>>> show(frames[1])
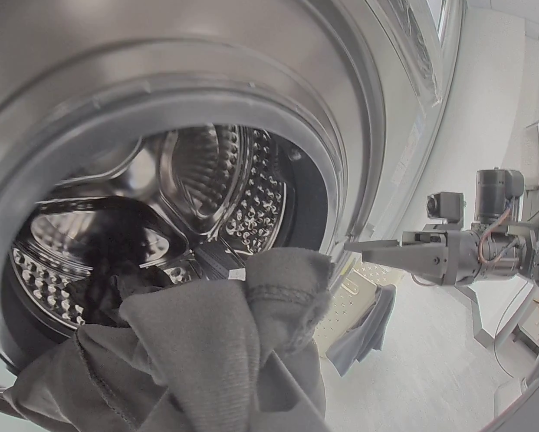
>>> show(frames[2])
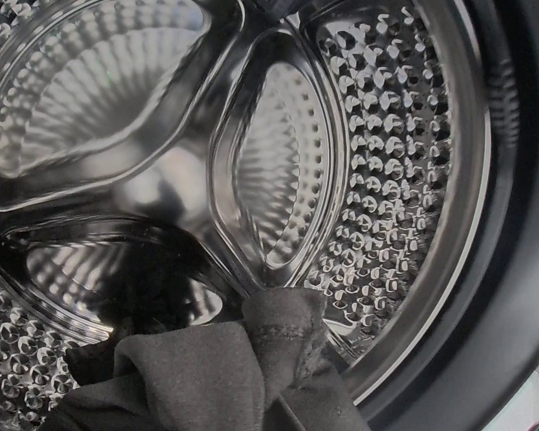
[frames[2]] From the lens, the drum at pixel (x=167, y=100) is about 20cm away.
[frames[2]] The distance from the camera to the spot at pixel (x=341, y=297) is 30cm.
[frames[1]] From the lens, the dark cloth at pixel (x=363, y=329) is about 59cm away.
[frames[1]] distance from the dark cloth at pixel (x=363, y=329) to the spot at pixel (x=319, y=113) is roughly 63cm
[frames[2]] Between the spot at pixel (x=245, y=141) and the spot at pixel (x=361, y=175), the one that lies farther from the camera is the spot at pixel (x=361, y=175).
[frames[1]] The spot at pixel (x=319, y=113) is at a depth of 15cm.
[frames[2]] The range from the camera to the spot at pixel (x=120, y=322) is 25cm.
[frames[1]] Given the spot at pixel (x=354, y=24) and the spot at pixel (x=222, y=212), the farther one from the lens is the spot at pixel (x=222, y=212).
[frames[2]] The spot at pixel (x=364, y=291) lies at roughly 28cm from the camera.
